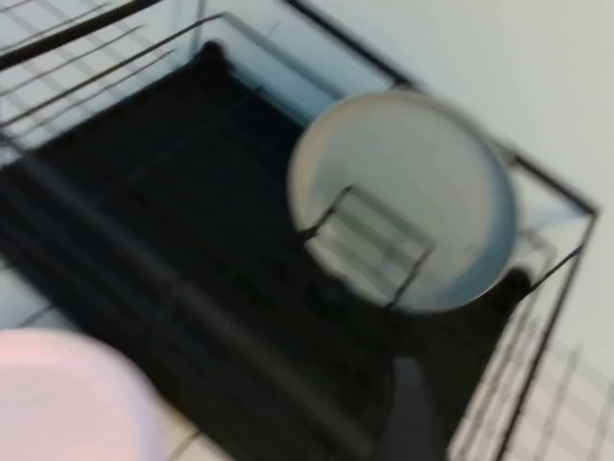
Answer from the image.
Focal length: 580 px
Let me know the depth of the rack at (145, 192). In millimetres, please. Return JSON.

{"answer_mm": 500}

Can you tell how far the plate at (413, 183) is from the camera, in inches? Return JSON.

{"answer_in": 20.1}

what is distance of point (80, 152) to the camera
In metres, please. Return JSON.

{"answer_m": 0.503}

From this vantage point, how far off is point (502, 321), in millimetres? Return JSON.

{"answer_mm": 544}

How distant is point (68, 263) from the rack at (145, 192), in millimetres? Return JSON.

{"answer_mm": 96}

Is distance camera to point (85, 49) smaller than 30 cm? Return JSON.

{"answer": false}

